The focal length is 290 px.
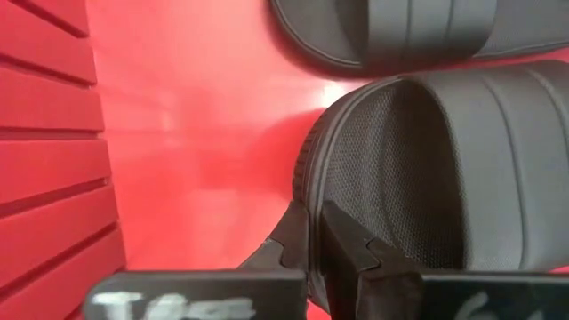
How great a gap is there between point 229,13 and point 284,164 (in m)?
0.115

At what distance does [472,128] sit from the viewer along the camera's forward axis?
0.108 meters

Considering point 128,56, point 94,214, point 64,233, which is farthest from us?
point 128,56

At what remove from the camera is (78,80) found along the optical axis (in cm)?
17.5

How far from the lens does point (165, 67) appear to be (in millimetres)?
201

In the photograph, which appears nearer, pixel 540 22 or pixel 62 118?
pixel 62 118

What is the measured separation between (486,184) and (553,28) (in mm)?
171

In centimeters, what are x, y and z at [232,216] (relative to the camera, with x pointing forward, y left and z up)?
(21.5, 3.9, -4.1)

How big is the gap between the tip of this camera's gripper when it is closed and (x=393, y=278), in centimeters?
6.4

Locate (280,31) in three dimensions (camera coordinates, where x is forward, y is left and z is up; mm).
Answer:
(207, 4, 94)

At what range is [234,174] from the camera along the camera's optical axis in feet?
0.697

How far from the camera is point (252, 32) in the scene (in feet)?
0.678

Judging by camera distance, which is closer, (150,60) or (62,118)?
(62,118)

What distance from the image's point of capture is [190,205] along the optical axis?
0.210 m

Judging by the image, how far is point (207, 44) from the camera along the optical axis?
0.668 feet

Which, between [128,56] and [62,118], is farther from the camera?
[128,56]

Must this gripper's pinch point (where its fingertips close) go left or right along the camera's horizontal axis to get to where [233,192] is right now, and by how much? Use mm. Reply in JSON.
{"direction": "left", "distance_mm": 49}

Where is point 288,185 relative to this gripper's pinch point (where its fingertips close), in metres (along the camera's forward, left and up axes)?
(0.109, 0.008, 0.000)

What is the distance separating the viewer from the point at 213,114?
0.208 meters

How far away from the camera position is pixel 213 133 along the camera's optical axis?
0.684 ft

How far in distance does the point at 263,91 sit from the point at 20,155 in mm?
140

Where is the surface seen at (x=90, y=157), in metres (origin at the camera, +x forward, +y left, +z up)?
(0.178, 0.121, 0.002)

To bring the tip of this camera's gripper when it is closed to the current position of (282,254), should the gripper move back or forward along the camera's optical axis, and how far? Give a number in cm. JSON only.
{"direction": "back", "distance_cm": 4.4}

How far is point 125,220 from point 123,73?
0.103 m

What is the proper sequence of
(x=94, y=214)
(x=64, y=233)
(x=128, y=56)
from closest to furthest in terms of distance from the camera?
(x=64, y=233) < (x=94, y=214) < (x=128, y=56)

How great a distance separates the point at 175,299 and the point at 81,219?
16.5 centimetres

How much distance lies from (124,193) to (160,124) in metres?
0.055
